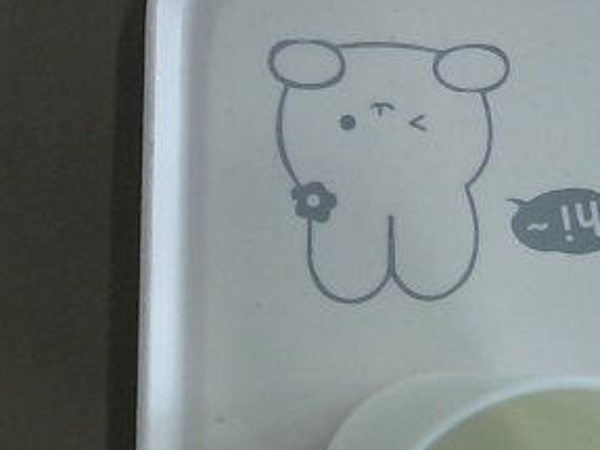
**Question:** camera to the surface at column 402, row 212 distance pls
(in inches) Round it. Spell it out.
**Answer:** Nine inches

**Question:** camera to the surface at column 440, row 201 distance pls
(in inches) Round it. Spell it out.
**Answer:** Nine inches

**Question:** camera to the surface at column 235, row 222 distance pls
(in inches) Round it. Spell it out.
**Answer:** Nine inches

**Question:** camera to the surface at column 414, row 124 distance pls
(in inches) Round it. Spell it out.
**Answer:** Nine inches

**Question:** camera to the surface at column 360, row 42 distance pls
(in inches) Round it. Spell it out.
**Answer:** Nine inches

